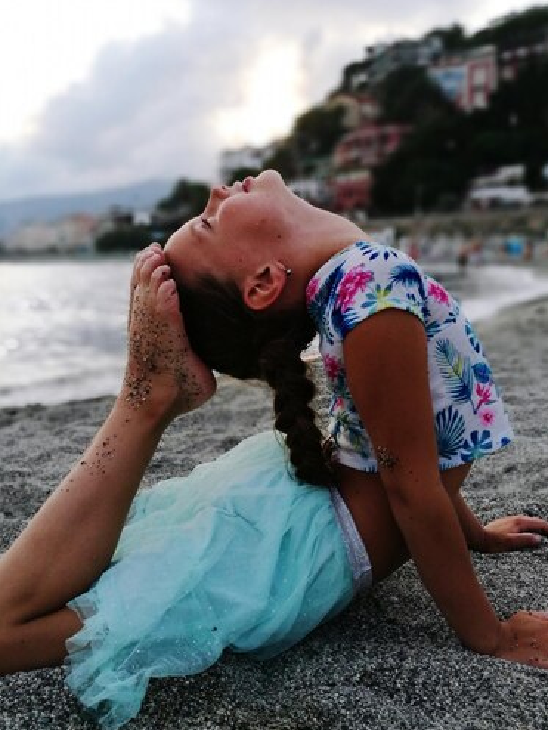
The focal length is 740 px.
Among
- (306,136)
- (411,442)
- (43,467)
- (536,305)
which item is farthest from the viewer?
(306,136)

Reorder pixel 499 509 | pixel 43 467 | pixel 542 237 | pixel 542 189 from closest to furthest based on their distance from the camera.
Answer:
pixel 499 509, pixel 43 467, pixel 542 237, pixel 542 189

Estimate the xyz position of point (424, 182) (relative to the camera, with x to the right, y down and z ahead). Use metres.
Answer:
(10.01, -12.12, 49.60)

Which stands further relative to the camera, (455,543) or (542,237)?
(542,237)

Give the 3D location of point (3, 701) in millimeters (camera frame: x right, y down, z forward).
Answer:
(-500, 622, 1366)

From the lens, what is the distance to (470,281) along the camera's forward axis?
20.0 meters

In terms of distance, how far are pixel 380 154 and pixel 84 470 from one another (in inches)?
2420

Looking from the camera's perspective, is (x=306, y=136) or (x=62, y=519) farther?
(x=306, y=136)

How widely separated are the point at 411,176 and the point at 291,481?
5091cm

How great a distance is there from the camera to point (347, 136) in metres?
64.3

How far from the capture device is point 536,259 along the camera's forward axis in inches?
1179

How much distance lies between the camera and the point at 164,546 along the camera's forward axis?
1.49m

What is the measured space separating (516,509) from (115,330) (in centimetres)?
984

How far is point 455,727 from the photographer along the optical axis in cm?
124

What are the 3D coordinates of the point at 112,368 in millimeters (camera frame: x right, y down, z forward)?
(-1600, 37, 7385)

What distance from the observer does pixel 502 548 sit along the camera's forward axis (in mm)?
1986

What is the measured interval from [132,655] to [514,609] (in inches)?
34.4

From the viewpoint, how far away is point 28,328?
1272cm

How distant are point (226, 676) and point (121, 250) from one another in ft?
247

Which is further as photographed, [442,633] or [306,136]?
[306,136]

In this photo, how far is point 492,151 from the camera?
49439mm

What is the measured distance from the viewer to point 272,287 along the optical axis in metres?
1.46

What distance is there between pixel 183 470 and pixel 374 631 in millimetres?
1366
